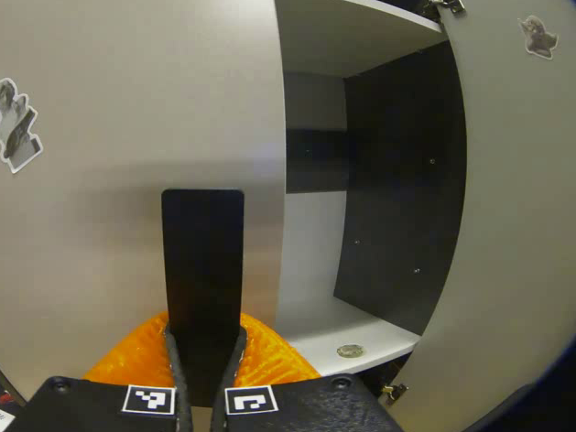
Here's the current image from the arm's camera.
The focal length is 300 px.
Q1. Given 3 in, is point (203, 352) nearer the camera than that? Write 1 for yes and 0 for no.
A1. 0

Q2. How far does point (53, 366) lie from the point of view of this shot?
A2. 6.1 in, roughly.

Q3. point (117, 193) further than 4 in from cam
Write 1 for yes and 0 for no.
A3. 1

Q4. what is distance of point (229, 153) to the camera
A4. Depth: 6.8 in.

